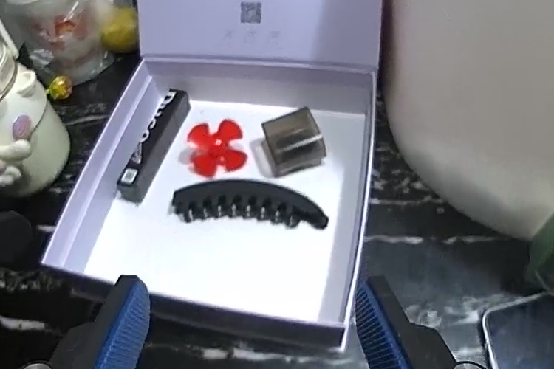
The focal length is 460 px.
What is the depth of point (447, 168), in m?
0.338
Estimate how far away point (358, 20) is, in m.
0.360
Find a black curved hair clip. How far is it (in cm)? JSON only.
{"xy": [218, 198], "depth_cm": 36.7}
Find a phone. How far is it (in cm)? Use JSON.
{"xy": [529, 351], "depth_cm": 26.7}
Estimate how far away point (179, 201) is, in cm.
37.0
